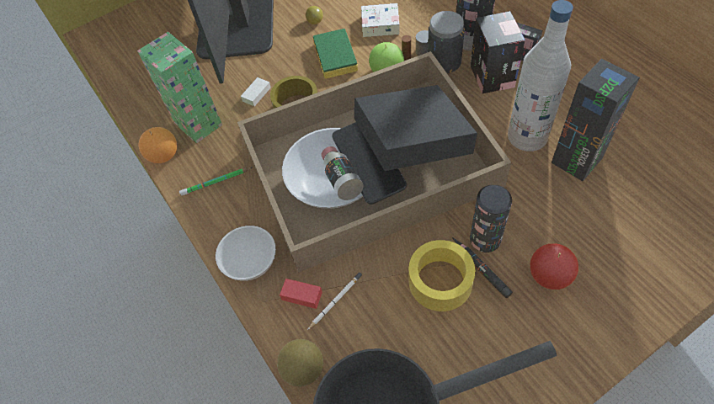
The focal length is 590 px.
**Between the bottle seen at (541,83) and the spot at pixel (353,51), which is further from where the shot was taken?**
The spot at pixel (353,51)

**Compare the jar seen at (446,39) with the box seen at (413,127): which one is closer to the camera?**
The box

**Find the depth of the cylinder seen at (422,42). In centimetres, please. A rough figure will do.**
122 cm

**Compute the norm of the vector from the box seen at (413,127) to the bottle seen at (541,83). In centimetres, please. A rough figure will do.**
22 cm

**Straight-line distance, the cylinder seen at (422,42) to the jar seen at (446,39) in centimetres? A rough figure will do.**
9 cm

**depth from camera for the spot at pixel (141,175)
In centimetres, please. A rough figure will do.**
219 cm

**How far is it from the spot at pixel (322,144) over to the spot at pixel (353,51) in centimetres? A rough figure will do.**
25 cm

